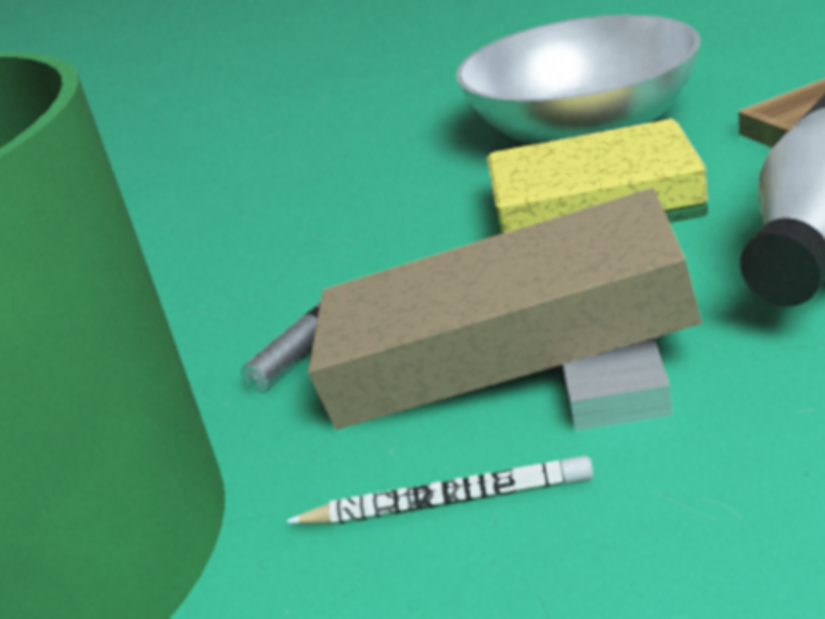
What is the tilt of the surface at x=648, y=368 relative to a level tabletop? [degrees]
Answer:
0 degrees.
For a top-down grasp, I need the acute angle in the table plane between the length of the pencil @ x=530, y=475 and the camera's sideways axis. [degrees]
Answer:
1 degree.
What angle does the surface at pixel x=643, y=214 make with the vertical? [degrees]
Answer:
82 degrees.
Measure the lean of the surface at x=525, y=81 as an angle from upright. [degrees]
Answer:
39 degrees.
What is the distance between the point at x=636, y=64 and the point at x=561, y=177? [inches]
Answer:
6.7 in.
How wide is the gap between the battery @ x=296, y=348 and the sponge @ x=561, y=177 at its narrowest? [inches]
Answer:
3.5 in.
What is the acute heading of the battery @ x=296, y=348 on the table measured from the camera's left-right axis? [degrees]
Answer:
56 degrees.
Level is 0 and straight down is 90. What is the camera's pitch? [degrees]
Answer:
29 degrees.
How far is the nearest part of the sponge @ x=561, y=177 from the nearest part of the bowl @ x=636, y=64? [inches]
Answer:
0.4 in.
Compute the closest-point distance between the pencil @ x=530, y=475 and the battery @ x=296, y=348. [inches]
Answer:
3.4 in.
